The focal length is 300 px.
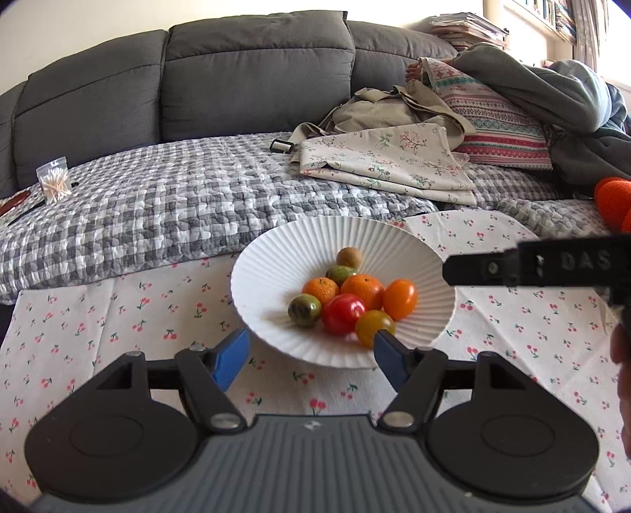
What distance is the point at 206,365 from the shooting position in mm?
99

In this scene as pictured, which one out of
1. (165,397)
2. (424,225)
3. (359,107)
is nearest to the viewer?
(165,397)

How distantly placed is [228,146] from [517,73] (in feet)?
2.35

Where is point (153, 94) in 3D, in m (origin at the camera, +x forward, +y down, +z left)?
(0.662, -0.496, 0.463)

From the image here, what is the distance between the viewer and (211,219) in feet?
1.17

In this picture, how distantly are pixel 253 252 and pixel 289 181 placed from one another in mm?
162

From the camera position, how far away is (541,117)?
435mm

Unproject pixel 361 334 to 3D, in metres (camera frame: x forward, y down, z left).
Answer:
(0.213, 0.052, -0.037)

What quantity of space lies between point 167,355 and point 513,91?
2.560 ft

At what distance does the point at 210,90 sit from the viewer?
67.8 centimetres

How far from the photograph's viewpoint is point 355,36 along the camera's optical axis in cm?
75.9

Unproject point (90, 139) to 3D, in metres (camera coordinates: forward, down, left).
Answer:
(0.612, -0.362, 0.640)

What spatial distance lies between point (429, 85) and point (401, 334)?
2.297ft

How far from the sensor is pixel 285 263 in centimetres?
31.3

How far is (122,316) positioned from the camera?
27.2 cm

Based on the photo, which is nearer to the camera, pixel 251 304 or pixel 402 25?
pixel 251 304

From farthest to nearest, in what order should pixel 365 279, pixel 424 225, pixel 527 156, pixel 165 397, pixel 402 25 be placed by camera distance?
1. pixel 402 25
2. pixel 527 156
3. pixel 424 225
4. pixel 365 279
5. pixel 165 397

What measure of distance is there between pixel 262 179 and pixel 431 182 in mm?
272

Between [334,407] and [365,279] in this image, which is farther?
[365,279]

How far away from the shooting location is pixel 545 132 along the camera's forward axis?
473 mm

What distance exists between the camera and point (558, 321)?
9.91 inches

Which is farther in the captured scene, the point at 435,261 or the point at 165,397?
the point at 435,261

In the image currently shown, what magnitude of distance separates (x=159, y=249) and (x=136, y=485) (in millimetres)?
341
